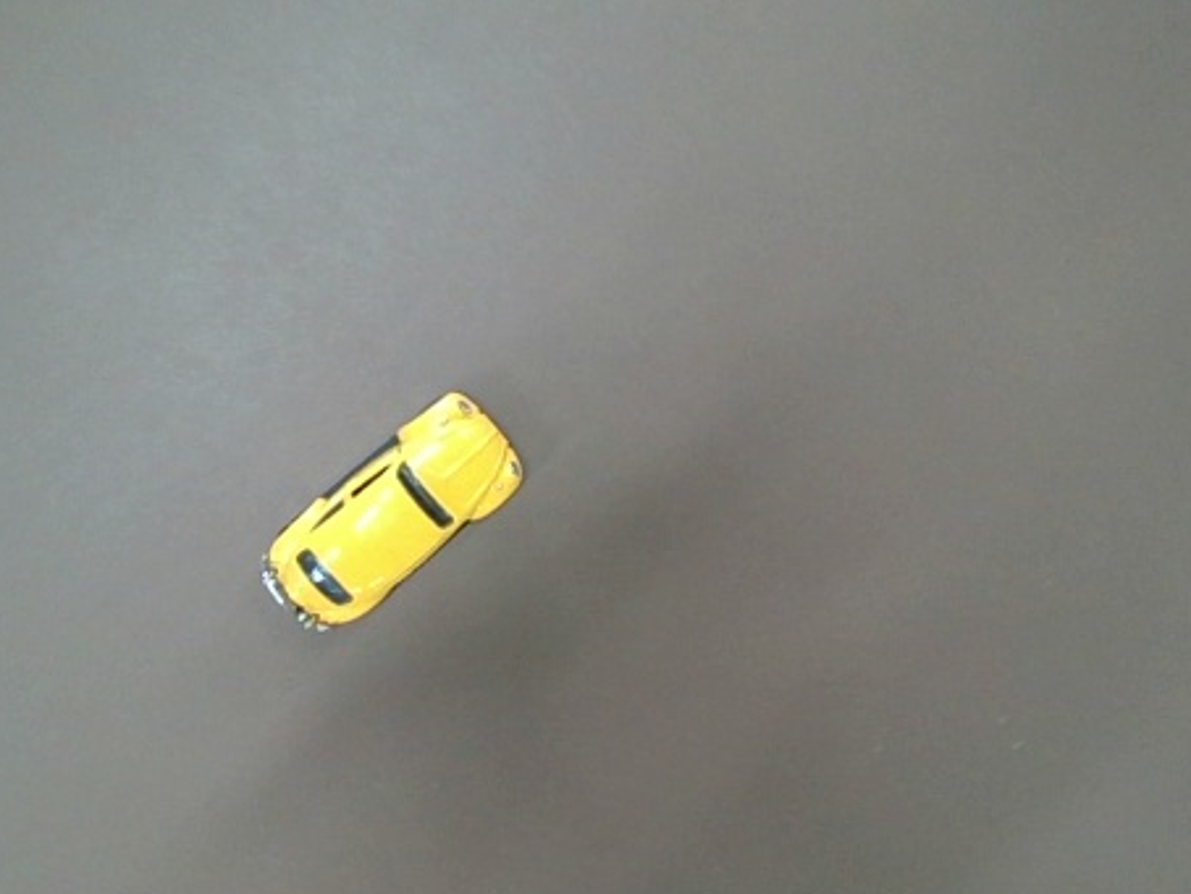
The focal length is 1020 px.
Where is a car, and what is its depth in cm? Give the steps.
Pixel: (392, 512)
Edges: (283, 602), (500, 427)
Span in the image = √((500 - 283)² + (602 - 427)²) = 279 px
Real span ≈ 11.1 cm
Depth = focal length × real span / span in the image = 1020 × 11.1 / 279 = 40.6 cm
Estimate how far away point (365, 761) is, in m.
0.436
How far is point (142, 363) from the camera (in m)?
0.395
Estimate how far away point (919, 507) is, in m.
0.448
